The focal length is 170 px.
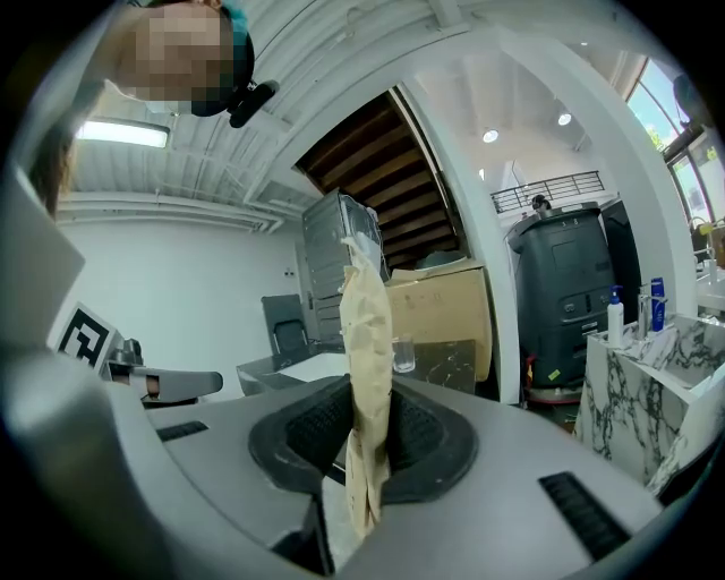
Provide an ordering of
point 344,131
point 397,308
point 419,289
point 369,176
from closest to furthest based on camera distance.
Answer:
point 419,289
point 397,308
point 344,131
point 369,176

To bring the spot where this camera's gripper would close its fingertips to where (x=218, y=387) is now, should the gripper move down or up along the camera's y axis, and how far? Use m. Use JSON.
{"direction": "down", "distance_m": 0.066}

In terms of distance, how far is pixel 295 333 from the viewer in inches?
99.16

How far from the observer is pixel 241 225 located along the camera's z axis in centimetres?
215.7

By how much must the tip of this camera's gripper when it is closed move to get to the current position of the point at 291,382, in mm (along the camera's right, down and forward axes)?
(-237, 254, 393)

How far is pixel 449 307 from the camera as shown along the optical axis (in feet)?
1.963

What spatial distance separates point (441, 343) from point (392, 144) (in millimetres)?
1844

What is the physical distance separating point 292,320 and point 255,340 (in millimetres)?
636

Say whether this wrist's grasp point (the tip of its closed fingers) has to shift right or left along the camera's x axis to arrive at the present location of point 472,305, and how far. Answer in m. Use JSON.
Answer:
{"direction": "right", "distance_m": 0.392}

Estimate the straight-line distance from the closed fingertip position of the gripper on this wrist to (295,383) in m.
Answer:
0.508

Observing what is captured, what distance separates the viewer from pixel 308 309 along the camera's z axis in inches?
118.57

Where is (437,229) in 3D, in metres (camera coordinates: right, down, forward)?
(1.033, -0.862, 2.262)

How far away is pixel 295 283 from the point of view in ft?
9.540

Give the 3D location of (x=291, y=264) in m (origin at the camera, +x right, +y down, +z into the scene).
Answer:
(-1.330, -0.454, 2.926)

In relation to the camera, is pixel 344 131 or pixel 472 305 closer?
pixel 472 305

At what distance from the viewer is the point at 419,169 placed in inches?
64.81

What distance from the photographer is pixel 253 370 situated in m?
0.635

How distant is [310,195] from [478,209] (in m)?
2.168

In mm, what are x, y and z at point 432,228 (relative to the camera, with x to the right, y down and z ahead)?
(963, -888, 2301)

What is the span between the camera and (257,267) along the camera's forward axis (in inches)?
94.56

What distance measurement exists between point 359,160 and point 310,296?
7.786 feet

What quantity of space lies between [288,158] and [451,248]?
2426 mm

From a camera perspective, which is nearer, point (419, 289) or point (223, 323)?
point (419, 289)

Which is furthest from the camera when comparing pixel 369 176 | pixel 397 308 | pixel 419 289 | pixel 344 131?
pixel 369 176

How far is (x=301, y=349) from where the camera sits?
3.304ft

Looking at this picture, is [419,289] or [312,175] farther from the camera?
[312,175]

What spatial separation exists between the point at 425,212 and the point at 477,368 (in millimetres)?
2078
